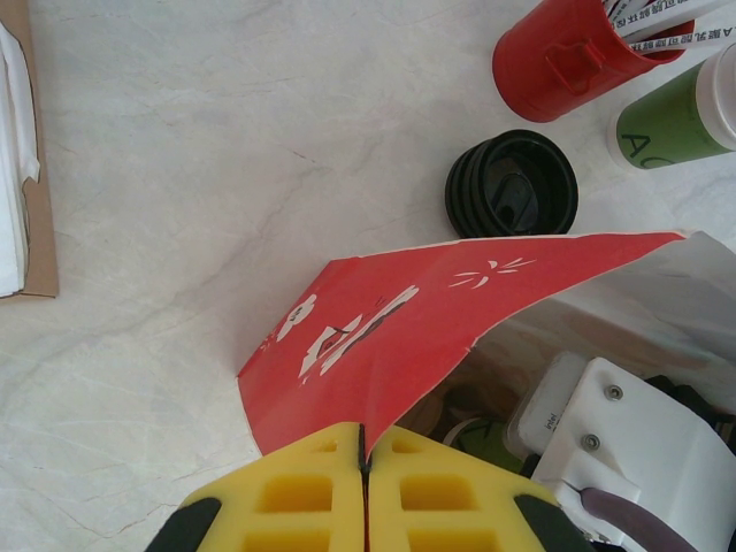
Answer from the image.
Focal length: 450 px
more distant of the spot at (512, 24) / the spot at (282, 467): spot at (512, 24)
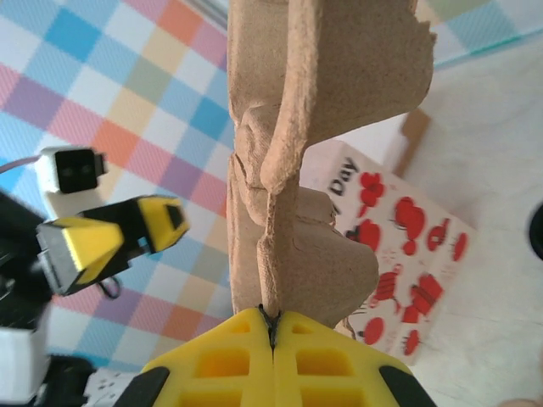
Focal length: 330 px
more distant of the spot at (224, 197) / the spot at (86, 256): spot at (224, 197)
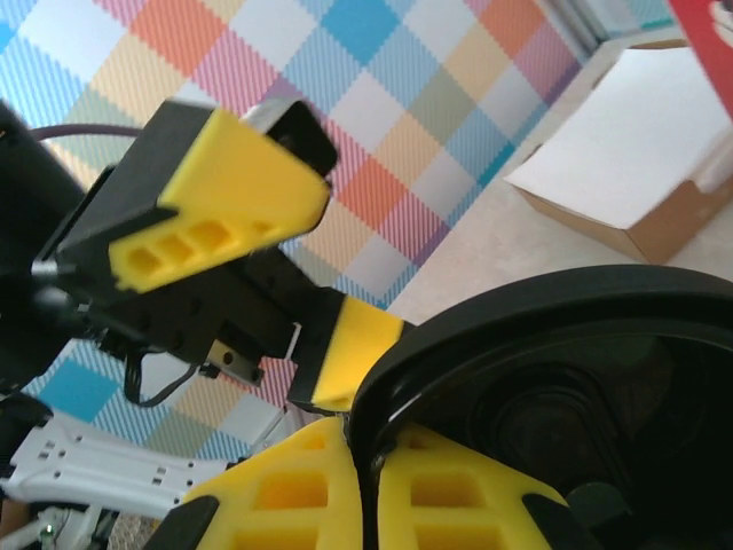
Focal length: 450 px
more distant of the spot at (325, 280) / the spot at (205, 477): spot at (325, 280)
